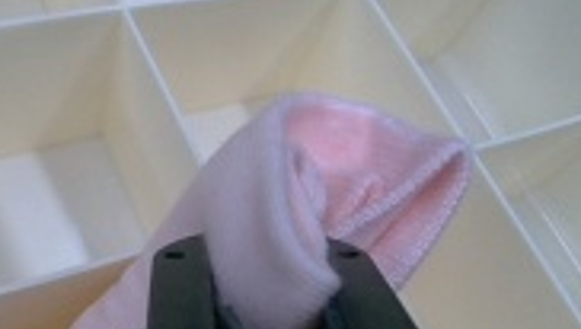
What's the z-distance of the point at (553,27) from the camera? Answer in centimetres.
21.8 centimetres.
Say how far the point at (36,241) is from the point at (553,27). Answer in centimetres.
15.9 centimetres.
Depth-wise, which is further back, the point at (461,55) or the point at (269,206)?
The point at (461,55).
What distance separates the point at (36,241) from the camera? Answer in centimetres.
17.1 centimetres.
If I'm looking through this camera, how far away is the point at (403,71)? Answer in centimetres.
18.0 centimetres.
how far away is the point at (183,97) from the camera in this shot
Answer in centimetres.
19.7 centimetres.
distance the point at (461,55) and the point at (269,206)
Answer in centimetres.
16.9 centimetres.
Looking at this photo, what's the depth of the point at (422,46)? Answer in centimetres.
24.0 centimetres.
